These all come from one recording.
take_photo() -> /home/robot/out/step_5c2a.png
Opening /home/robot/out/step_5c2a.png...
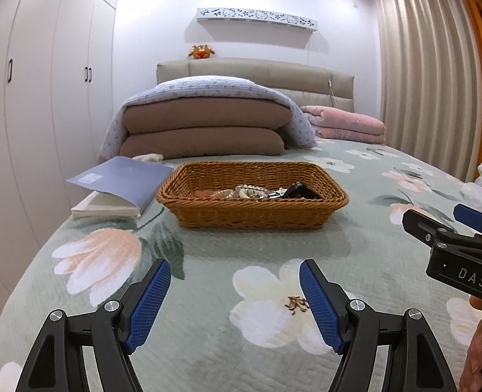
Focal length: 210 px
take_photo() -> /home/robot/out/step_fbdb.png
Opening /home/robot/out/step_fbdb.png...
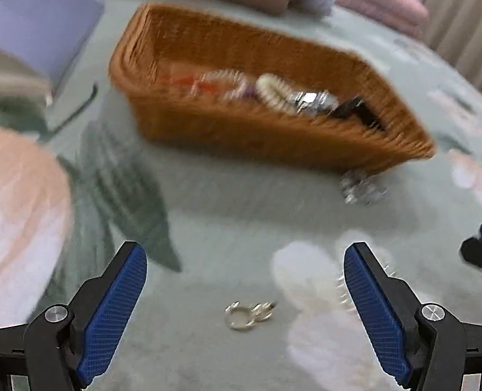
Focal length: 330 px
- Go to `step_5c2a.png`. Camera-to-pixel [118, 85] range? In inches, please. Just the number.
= 65.0
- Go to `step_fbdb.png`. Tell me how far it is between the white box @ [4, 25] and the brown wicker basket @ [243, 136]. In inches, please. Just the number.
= 9.9
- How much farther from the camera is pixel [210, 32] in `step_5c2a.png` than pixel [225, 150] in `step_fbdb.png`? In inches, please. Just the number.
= 52.0
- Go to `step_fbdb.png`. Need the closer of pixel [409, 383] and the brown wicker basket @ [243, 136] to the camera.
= pixel [409, 383]
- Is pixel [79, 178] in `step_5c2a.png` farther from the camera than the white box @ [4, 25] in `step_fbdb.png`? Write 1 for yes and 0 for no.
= 1
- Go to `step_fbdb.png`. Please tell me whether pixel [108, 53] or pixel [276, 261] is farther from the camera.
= pixel [108, 53]
